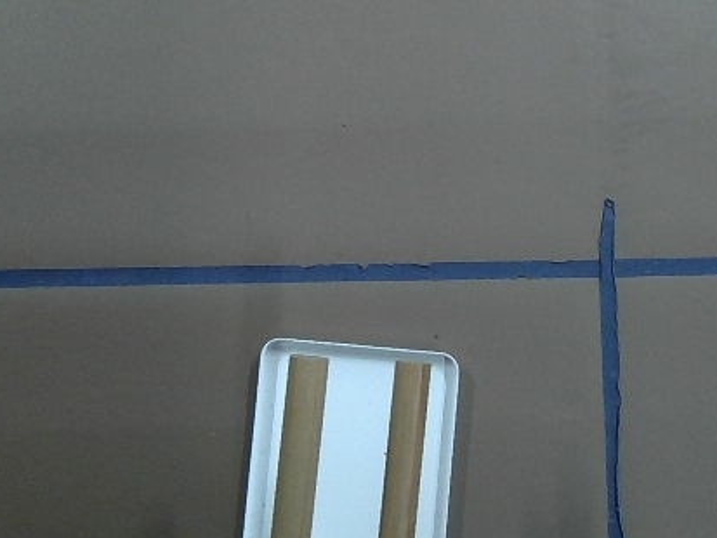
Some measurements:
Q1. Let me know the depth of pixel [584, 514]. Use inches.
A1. approx. 16.9 in

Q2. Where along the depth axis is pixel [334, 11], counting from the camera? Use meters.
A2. approx. 0.457 m

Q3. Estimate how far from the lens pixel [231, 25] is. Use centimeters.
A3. approx. 45.8 cm

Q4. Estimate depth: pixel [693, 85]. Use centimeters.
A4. approx. 44.7 cm

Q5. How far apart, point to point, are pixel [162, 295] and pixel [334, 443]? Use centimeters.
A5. approx. 12.4 cm

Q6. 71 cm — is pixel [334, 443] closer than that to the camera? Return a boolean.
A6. true

